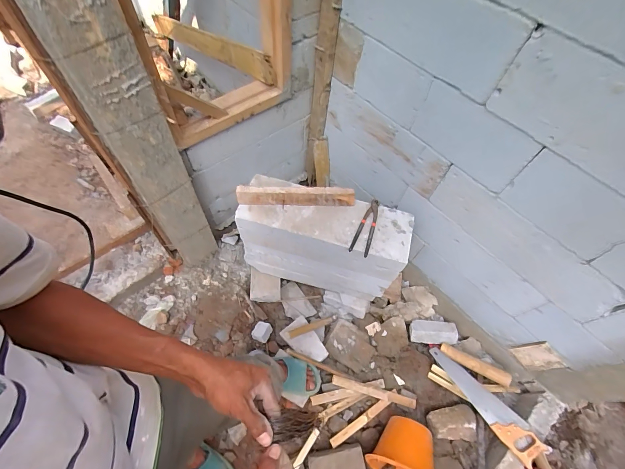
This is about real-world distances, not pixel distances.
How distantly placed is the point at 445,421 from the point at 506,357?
36.4 centimetres

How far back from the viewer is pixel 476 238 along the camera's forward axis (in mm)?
1076

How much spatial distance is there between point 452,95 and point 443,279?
787 mm

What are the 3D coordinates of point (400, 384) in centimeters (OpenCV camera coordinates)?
(36.9, 63.3, 129.0)

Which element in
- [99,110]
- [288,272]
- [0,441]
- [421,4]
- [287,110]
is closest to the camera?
[0,441]

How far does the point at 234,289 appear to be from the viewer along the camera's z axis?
1415mm

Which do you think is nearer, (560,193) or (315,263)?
(560,193)

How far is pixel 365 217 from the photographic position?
41.07 inches

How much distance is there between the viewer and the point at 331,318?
1.38 meters

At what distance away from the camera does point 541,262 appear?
93.4cm

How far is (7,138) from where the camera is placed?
1690mm

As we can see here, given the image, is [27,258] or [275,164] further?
[275,164]

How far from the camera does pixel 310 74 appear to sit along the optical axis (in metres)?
1.12

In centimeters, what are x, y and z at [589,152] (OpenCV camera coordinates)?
(61.2, -18.2, 67.8)

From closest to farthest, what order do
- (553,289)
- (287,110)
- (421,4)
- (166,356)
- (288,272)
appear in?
(166,356), (421,4), (553,289), (287,110), (288,272)

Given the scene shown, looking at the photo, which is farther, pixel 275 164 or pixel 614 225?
pixel 275 164

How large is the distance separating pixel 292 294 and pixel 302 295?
5.1cm

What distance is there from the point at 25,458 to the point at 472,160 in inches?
40.60

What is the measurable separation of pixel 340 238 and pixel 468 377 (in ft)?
2.76

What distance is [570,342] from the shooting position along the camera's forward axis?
3.263 feet

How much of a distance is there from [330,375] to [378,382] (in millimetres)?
200

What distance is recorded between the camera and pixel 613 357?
91.0cm

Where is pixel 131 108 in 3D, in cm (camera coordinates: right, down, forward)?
(-44.9, -31.2, 75.8)
